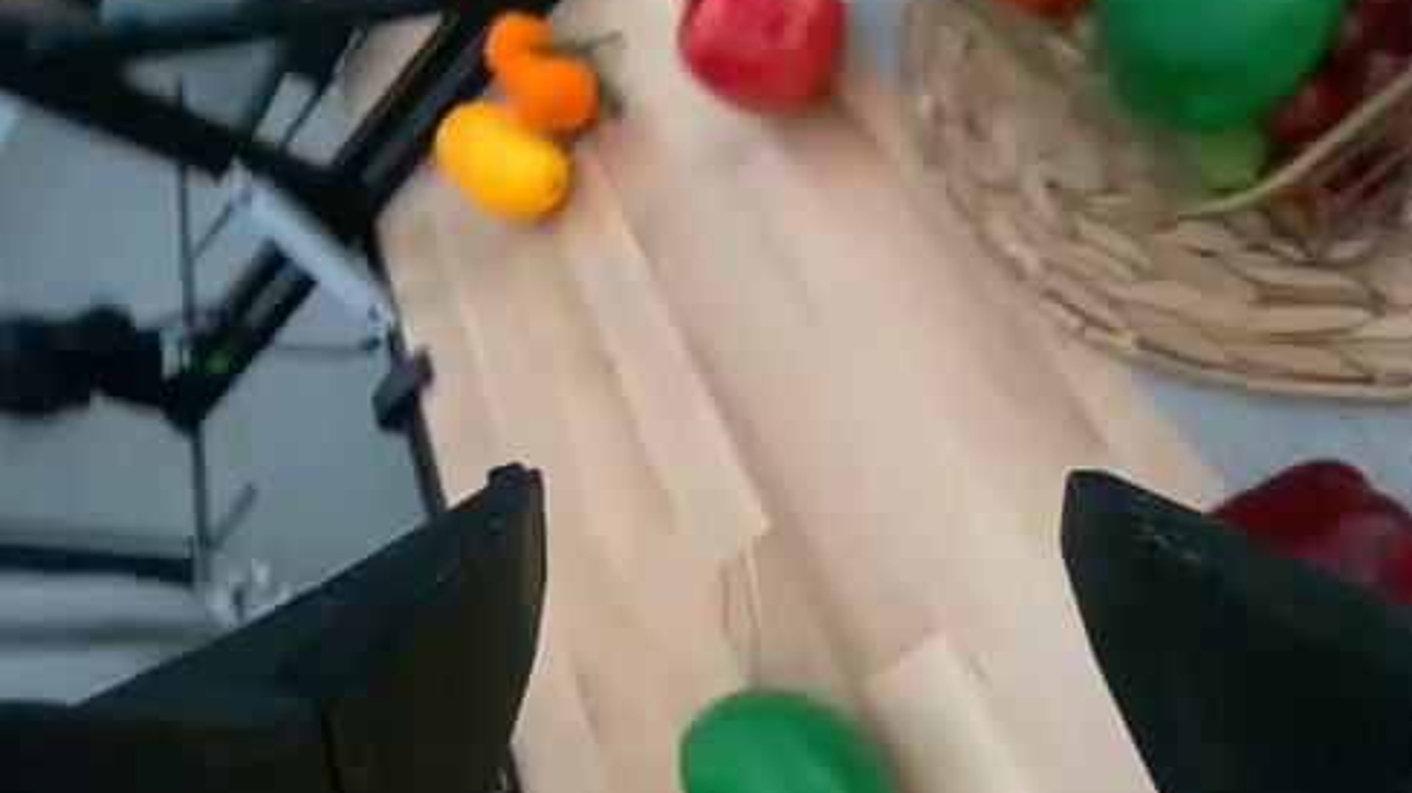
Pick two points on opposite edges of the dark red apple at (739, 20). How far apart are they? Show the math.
Real span ≈ 7.6 cm
Edges: (683, 7), (840, 46)
Span in pixels = √((840 − 683)² + (46 − 7)²) = 162 px
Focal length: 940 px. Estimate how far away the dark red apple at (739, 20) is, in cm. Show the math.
Depth = focal length × real span / span in pixels = 940 × 7.6 / 162 = 44.1 cm
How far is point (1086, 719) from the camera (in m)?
0.322
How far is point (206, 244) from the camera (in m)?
3.043
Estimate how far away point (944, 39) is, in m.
0.422
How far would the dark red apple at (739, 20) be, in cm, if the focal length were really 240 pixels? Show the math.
Depth = focal length × real span / span in pixels = 240 × 7.6 / 162 = 11.3 cm
